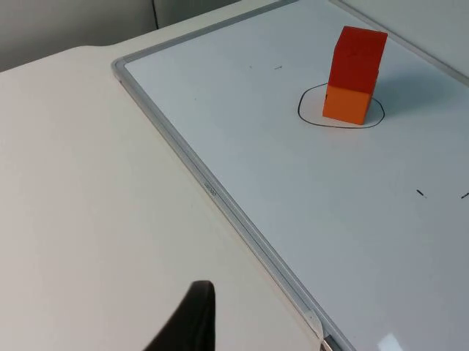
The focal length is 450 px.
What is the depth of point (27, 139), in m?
0.565
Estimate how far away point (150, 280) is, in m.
0.430
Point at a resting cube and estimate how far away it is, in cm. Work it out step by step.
Location: (359, 49)
Edges: (342, 120), (364, 29)
Size in the image = √((364 - 342)² + (120 - 29)²) = 94 px
Actual size ≈ 10.6 cm
Distance from the camera = focal length · actual size / size in the image = 450 · 10.6 / 94 = 50.7 cm
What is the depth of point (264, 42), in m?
0.686
